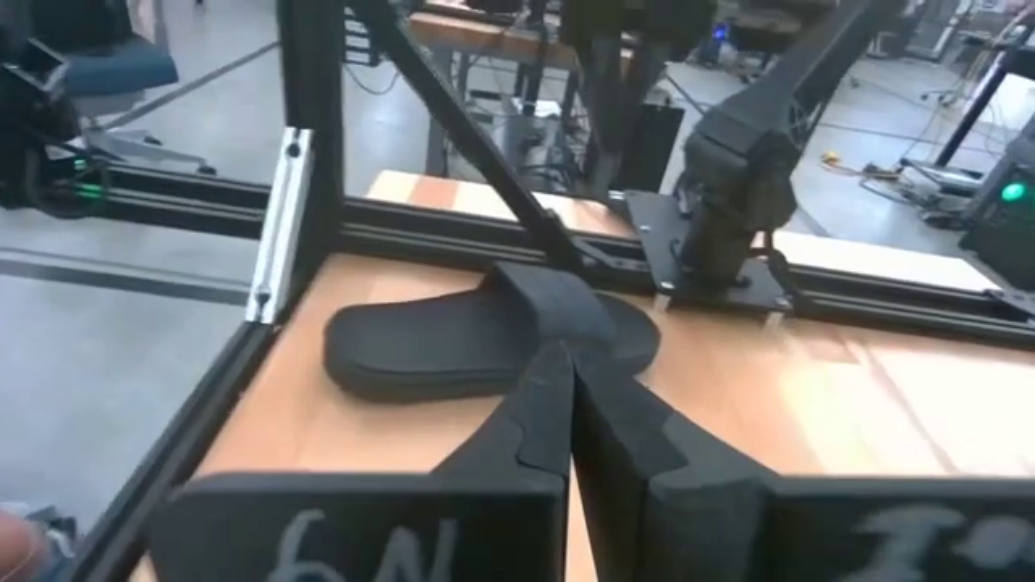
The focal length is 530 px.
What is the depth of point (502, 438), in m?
0.065
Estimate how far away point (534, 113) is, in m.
3.029
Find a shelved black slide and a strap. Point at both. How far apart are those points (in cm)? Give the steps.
Shelved black slide: at (447, 346), depth ≈ 34.1 cm
Strap: at (555, 293), depth ≈ 35.7 cm
Difference in the image plane ≈ 7.9 cm
Depth difference = 35.7 - 34.1 = 1.6 cm
Straight-line distance = sqrt(difference in the image plane^2 + depth difference^2) = sqrt(7.9^2 + 1.6^2) = 8.1 cm
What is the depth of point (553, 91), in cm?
313.6
